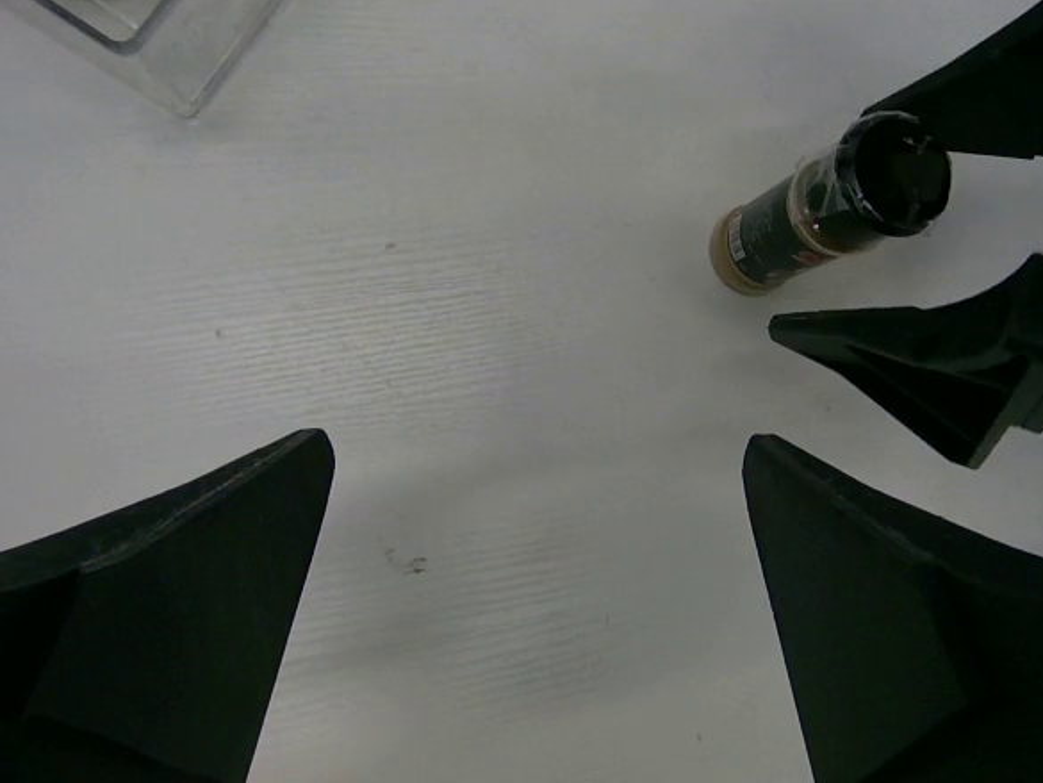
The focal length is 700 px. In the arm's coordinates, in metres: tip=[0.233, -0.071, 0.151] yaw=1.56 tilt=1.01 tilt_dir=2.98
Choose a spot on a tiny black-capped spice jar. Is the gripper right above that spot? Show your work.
Tiny black-capped spice jar: at (878, 186)
Where the gripper would land: (472, 443)
Offset right in the picture: about 0.112 m
Offset up in the picture: about 0.079 m
Picture right, in the arm's axes = (cos(yaw), sin(yaw)) = (cos(1.56), sin(1.56)) = (0.011, 1.000)
Picture up, in the arm's axes = (-sin(yaw), cos(yaw)) = (-1.000, 0.011)
Move = offset right * picture right + offset up * picture up = 0.112 * (0.011, 1.000) + 0.079 * (-1.000, 0.011) = (-0.078, 0.113) m
Target = tip + move = (0.233, -0.071) + (-0.078, 0.113) = (0.155, 0.042) m
Length of the move = sqrt((-0.078)^2 + 0.113^2) = 0.137 m
Lined up (within 0.02 m)? 0.137 >= 0.02, so no
